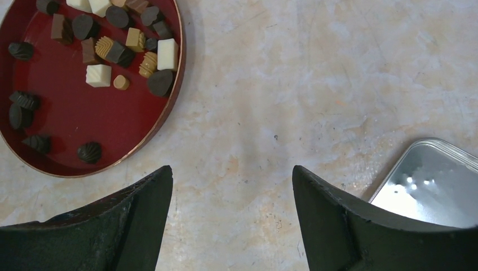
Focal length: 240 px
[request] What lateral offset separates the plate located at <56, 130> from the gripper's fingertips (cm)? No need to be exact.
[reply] 25 cm left
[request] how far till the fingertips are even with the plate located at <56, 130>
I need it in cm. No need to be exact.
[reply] ~14 cm
